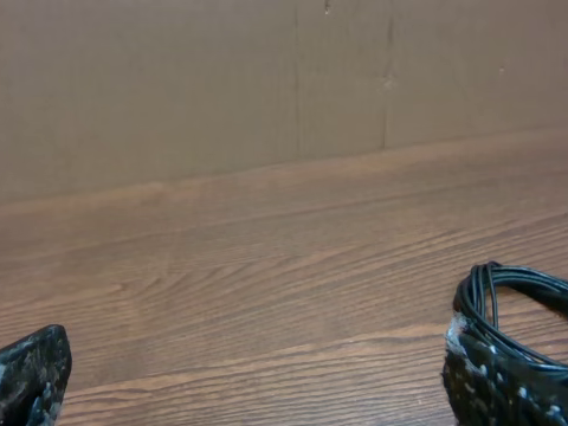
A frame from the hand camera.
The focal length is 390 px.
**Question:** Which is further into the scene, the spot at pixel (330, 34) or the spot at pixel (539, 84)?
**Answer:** the spot at pixel (539, 84)

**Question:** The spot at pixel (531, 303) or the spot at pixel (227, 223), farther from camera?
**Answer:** the spot at pixel (227, 223)

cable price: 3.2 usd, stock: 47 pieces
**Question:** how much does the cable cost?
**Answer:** the cable costs 3.2 usd.

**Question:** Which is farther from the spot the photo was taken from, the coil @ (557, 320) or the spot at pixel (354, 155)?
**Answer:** the spot at pixel (354, 155)

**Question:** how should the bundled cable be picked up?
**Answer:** gently, gripping the whole bundle

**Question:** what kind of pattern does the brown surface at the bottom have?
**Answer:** wood grain

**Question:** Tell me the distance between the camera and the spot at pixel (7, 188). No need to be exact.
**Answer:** 0.56 meters

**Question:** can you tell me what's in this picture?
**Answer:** a coiled black cable lies on a wood-grain surface in front of a plain tan wall, with dark gripper fingers showing at the bottom corners.

